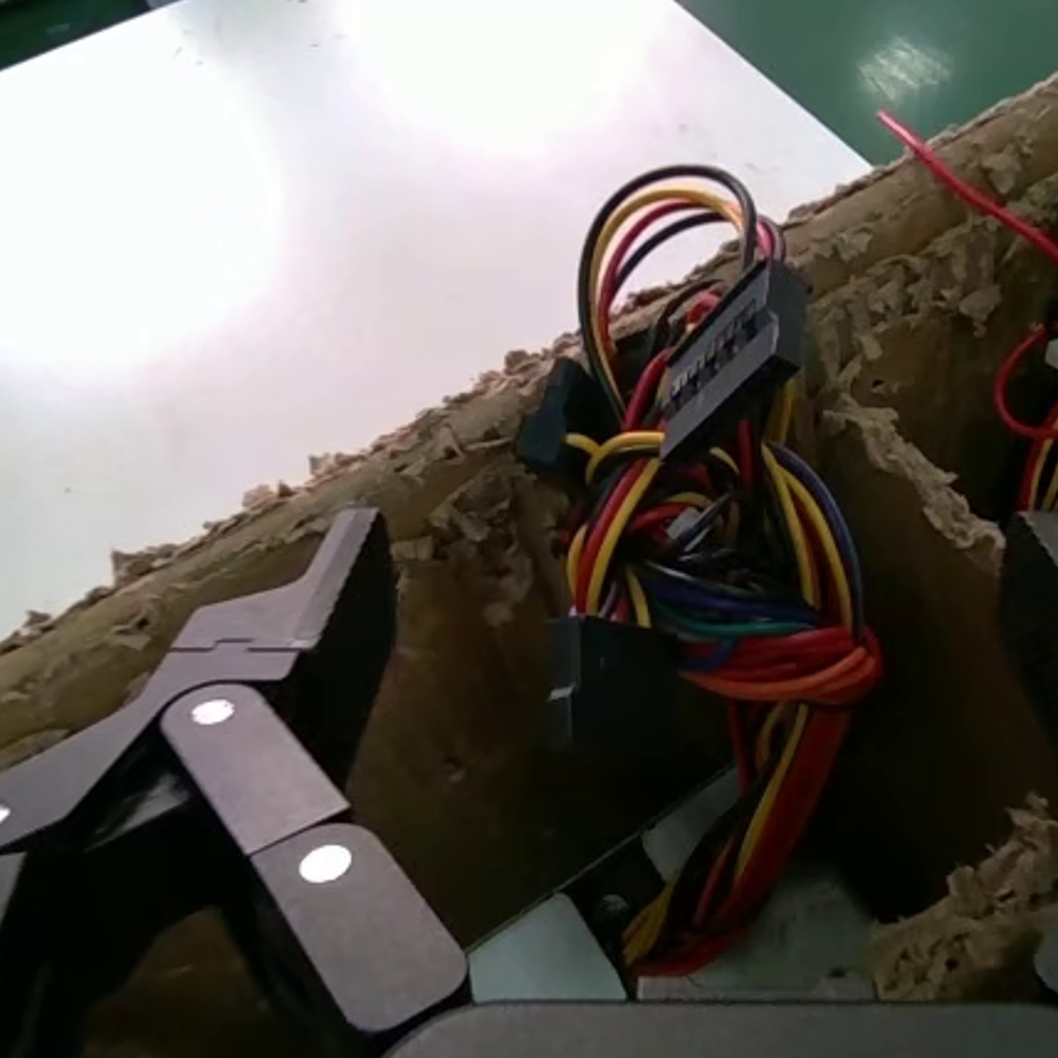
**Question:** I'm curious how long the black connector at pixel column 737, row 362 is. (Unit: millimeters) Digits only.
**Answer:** 30

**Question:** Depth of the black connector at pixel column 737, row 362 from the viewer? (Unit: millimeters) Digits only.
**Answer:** 162

